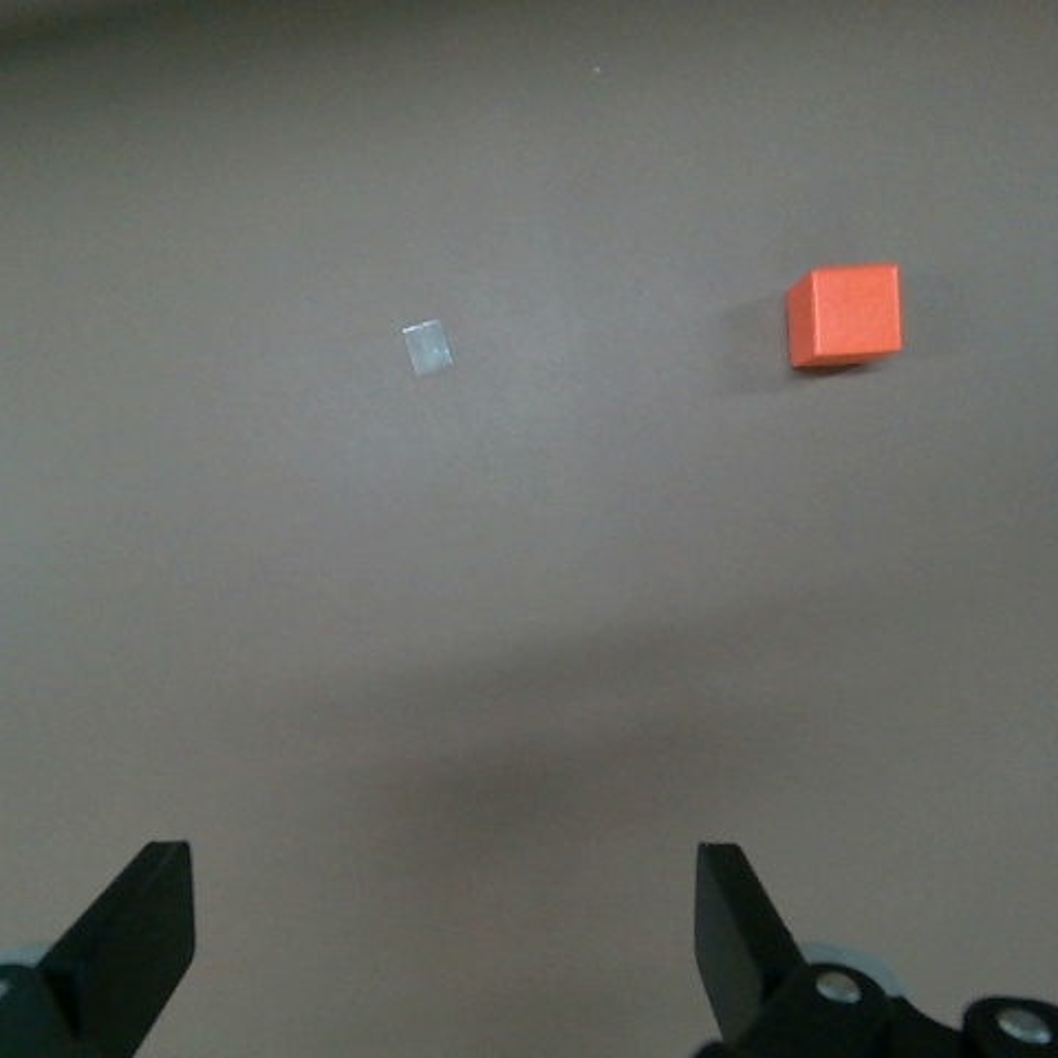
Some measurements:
<question>How wide should I open the fingers to get around the orange cube seen at column 845, row 316? [cm] Reply in plain English.</question>
<answer>6 centimeters, roughly.</answer>
<question>Please tell me the depth of the orange cube seen at column 845, row 316 as seen from the camera. [cm] Reply in plain English.</question>
<answer>Roughly 48 centimeters from the viewpoint.</answer>
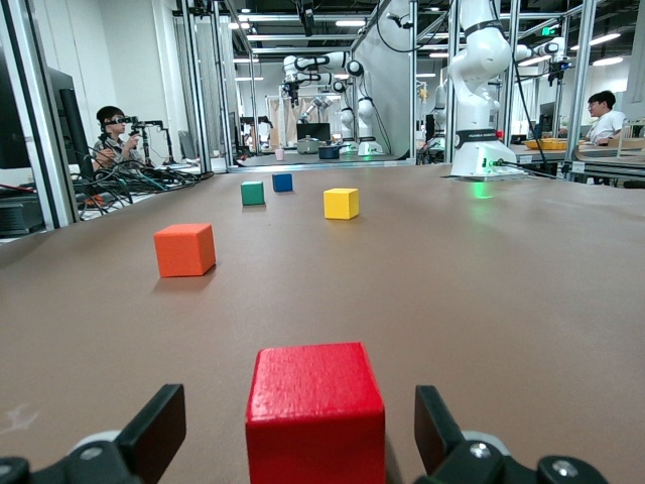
<question>Please tell me the depth of the yellow cube seen at column 341, row 203 as seen from the camera. [cm] Reply in plain English.</question>
<answer>Roughly 69 centimeters from the viewpoint.</answer>
